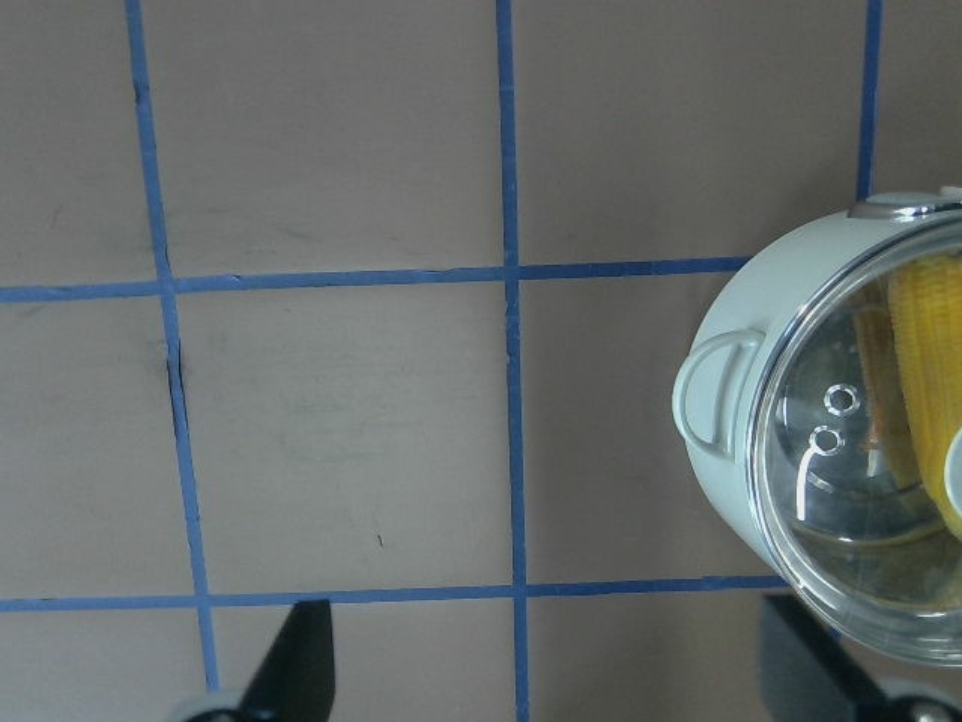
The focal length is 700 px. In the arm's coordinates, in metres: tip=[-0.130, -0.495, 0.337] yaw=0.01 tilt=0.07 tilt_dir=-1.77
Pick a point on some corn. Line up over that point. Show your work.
Corn: pixel (926, 286)
Where the gripper would land: (509, 364)
Offset right in the image ~ 0.234 m
Offset up in the image ~ 0.058 m
Image right, in the arm's axes = (cos(yaw), sin(yaw)) = (cos(0.01), sin(0.01)) = (1.000, 0.010)
Image up, in the arm's axes = (-sin(yaw), cos(yaw)) = (-0.010, 1.000)
Move = offset right * image right + offset up * image up = 0.234 * (1.000, 0.010) + 0.058 * (-0.010, 1.000) = (0.233, 0.060) m
Target = tip + move = (-0.130, -0.495) + (0.233, 0.060) = (0.103, -0.435) m
Distance to move = sqrt(0.233**2 + 0.060**2) = 0.241 m
Already lined up (within 0.02 m)? 0.241 >= 0.02, so no
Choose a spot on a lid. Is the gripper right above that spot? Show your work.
Lid: pixel (857, 417)
Where the gripper would land: (509, 364)
Offset right in the image ~ 0.223 m
Offset up in the image ~ -0.029 m
Image right, in the arm's axes = (cos(yaw), sin(yaw)) = (cos(0.01), sin(0.01)) = (1.000, 0.010)
Image up, in the arm's axes = (-sin(yaw), cos(yaw)) = (-0.010, 1.000)
Move = offset right * image right + offset up * image up = 0.223 * (1.000, 0.010) + (-0.029) * (-0.010, 1.000) = (0.223, -0.027) m
Target = tip + move = (-0.130, -0.495) + (0.223, -0.027) = (0.093, -0.522) m
Distance to move = sqrt(0.223**2 + (-0.027)**2) = 0.225 m
Lined up (within 0.02 m)? 0.225 >= 0.02, so no
